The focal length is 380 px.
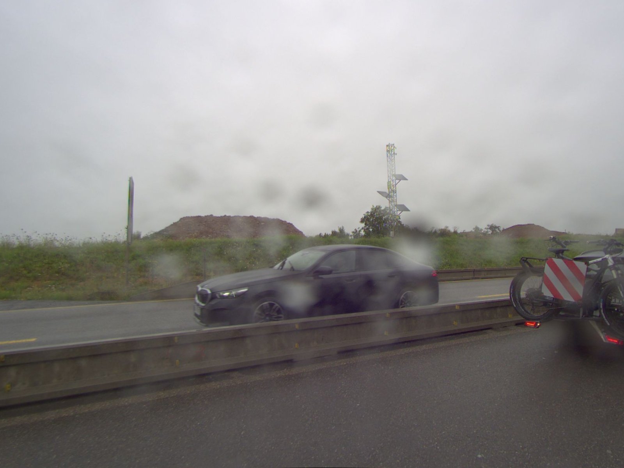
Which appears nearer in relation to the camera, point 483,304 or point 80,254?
point 483,304

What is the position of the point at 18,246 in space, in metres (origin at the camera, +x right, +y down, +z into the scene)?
(-13.57, 0.56, 18.37)

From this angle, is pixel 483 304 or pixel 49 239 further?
pixel 49 239

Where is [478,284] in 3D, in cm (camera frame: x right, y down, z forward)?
(221, 64, 501)

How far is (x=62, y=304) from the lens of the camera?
31.9ft

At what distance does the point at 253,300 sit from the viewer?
724 cm

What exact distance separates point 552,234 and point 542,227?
0.46 feet

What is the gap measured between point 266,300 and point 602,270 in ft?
16.5

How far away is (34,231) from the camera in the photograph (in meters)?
18.8

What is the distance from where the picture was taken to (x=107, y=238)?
2160 cm

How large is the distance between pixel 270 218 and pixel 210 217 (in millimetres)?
5357

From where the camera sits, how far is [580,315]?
436 centimetres

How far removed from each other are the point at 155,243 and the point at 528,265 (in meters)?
18.8

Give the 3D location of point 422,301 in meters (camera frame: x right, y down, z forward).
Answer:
(1.91, 1.11, 6.55)

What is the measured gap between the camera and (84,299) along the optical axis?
35.0 feet

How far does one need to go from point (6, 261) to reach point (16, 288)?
519 cm

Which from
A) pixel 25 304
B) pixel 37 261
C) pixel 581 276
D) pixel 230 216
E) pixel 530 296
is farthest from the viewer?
pixel 230 216

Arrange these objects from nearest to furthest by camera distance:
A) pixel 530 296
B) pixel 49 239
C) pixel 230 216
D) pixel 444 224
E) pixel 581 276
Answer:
pixel 581 276, pixel 530 296, pixel 49 239, pixel 230 216, pixel 444 224

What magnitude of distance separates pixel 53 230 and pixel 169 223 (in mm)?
11306

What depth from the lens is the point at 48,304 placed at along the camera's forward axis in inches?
385

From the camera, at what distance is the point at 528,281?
4.83 meters

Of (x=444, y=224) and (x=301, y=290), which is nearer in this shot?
(x=301, y=290)

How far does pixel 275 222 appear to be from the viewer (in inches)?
1367
